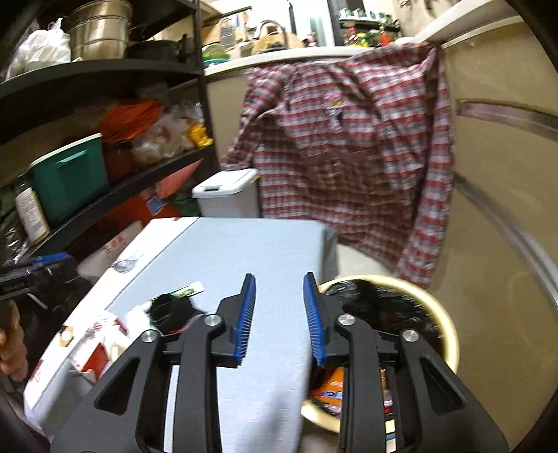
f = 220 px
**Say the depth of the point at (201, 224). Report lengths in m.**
0.554 m

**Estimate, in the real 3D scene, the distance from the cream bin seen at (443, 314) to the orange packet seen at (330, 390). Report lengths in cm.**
26.6 cm

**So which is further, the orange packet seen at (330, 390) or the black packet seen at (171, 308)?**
the orange packet

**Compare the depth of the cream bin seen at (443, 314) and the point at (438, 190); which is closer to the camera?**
the cream bin seen at (443, 314)

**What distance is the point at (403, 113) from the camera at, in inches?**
16.4 in

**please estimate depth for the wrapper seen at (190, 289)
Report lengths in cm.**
34.4 cm

